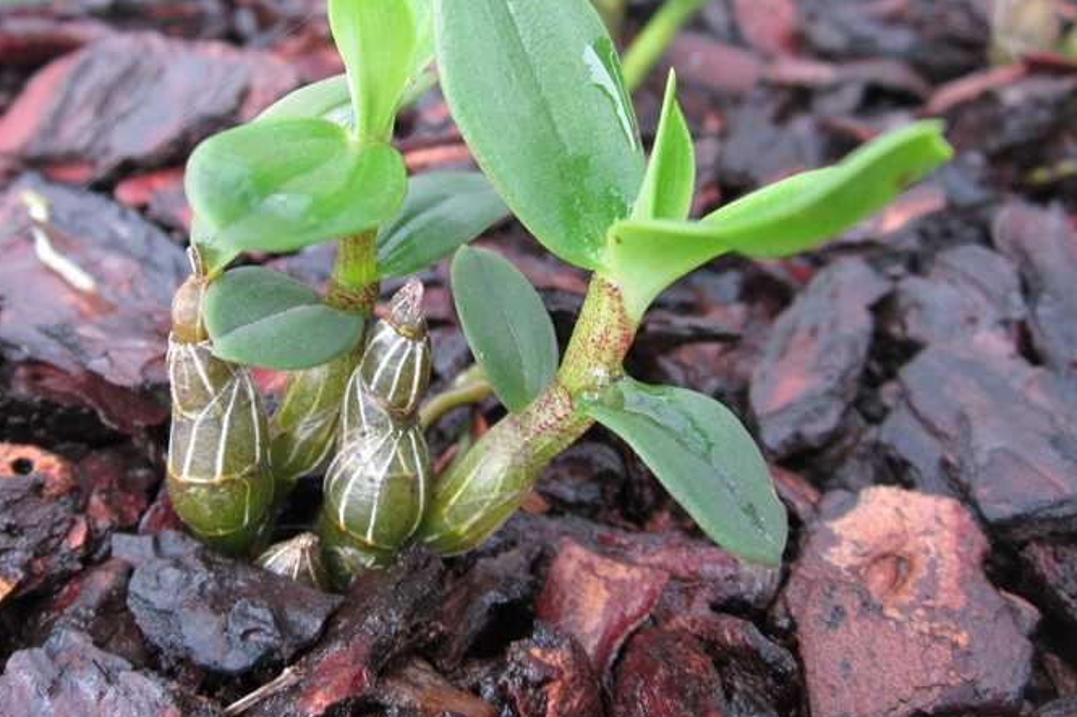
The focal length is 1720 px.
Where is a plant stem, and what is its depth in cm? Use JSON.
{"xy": [528, 429], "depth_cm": 14.8}
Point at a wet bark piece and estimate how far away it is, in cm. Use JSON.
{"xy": [1022, 445], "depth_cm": 16.9}
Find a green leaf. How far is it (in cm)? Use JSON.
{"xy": [533, 88], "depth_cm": 13.7}
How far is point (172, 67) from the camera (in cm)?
21.8
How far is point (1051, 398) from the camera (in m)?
0.17
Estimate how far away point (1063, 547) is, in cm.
16.3
